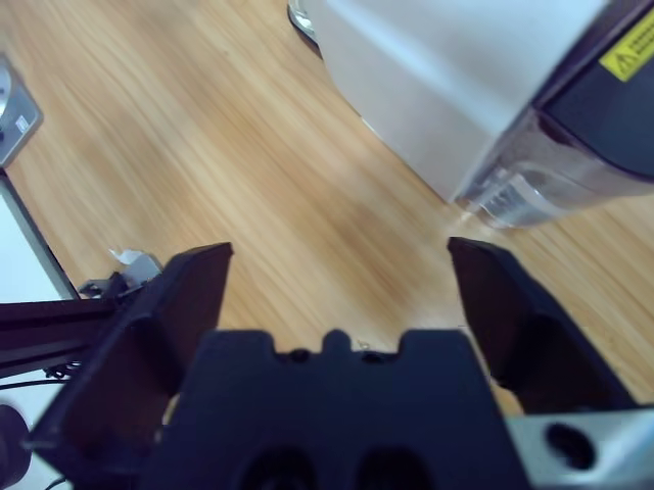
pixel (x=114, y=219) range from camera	36.6 centimeters.
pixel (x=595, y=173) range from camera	12.6 centimeters.
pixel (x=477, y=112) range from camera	15.2 centimeters.
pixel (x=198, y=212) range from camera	34.4 centimeters.
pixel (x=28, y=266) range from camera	39.4 centimeters.
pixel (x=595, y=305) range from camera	26.4 centimeters.
